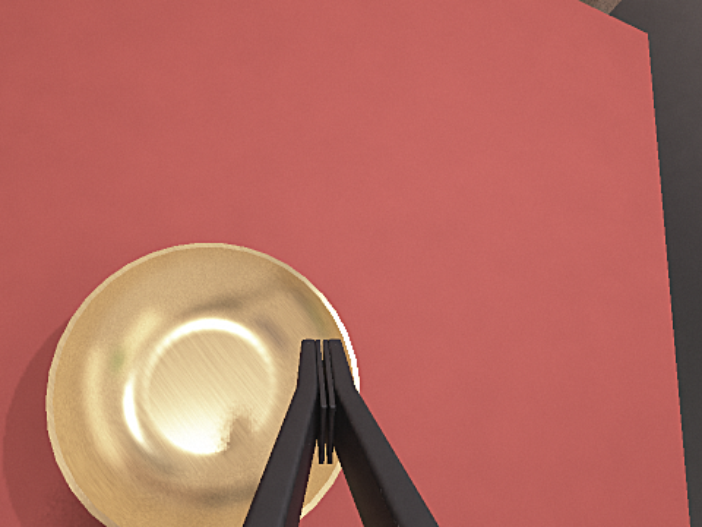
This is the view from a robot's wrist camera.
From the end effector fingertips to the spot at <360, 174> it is 25.5 cm.
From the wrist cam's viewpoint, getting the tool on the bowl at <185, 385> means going down.
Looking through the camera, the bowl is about 27.5 cm away.
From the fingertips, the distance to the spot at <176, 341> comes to 15.2 cm.
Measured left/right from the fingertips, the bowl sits 7.2 cm left.
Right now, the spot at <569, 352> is 28.4 cm from the gripper tips.
